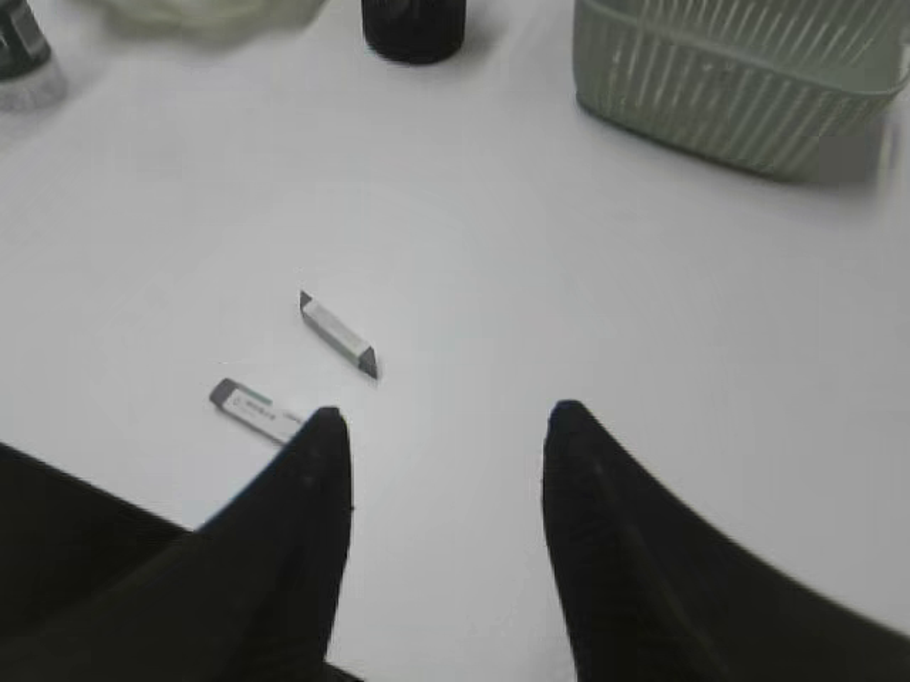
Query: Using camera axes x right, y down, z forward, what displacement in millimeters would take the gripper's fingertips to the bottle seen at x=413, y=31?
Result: (-30, -221, 364)
